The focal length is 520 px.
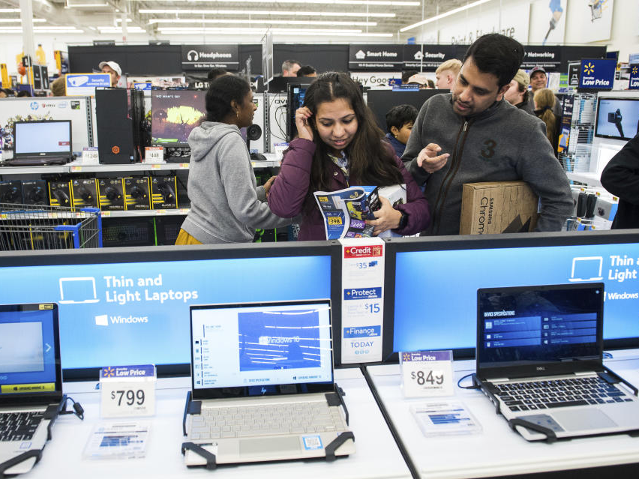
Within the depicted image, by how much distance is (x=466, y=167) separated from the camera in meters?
1.83

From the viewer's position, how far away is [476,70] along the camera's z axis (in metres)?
1.71

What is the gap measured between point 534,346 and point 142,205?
361 cm

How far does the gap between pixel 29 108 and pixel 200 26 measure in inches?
651

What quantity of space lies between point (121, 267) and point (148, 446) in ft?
1.45

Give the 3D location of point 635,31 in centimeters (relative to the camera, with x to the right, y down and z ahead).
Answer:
(626, -413, 1039)

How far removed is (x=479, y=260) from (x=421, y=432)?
50 cm

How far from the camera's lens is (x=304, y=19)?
65.9ft

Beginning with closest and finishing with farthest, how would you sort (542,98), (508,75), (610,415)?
(610,415)
(508,75)
(542,98)

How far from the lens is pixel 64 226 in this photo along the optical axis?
115 inches

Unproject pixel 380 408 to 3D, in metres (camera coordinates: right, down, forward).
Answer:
(0.15, 0.41, 1.27)

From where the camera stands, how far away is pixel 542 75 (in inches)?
308

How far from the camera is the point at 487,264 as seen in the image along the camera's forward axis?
143 centimetres

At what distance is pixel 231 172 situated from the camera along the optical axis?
209 centimetres

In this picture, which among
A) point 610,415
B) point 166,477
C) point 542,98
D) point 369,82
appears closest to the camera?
point 166,477

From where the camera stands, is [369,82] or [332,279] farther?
[369,82]

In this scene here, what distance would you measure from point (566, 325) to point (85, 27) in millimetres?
20196

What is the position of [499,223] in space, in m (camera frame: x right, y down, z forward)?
(0.59, -0.05, 1.71)

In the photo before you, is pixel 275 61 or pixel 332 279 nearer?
pixel 332 279

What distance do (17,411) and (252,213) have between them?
112 centimetres

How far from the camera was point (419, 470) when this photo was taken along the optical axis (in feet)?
3.40

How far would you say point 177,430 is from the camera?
1.17 meters

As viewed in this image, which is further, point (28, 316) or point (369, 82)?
point (369, 82)
